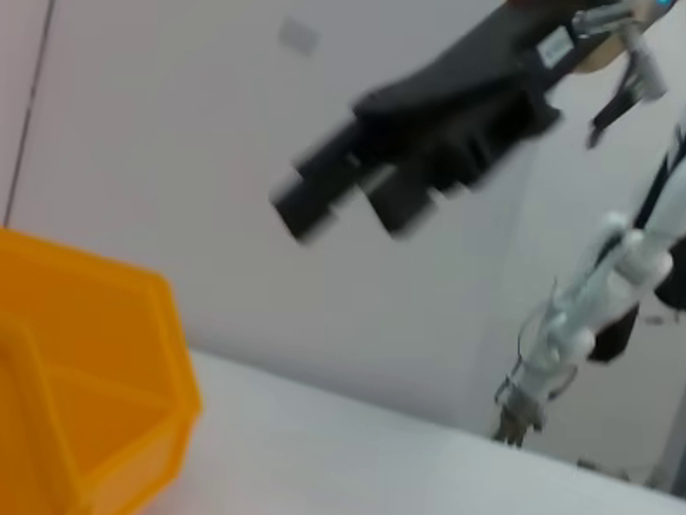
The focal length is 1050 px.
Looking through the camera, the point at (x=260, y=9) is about 82.7 cm away.
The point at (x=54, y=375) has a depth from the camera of 52.5 cm.
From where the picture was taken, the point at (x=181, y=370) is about 52.6 cm away.
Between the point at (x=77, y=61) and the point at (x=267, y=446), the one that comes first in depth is the point at (x=267, y=446).
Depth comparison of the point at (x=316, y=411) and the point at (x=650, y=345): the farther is the point at (x=650, y=345).
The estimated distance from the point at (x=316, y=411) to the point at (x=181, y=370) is 25.1 cm.
